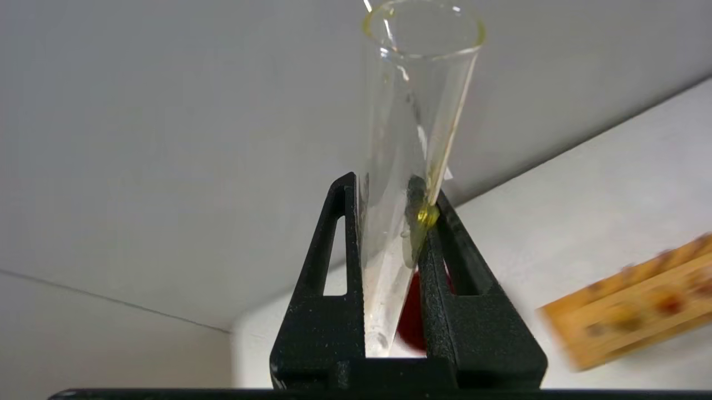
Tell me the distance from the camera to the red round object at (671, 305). Approximately 26.2 cm.
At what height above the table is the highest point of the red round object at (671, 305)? Its top is 8.7 cm up.
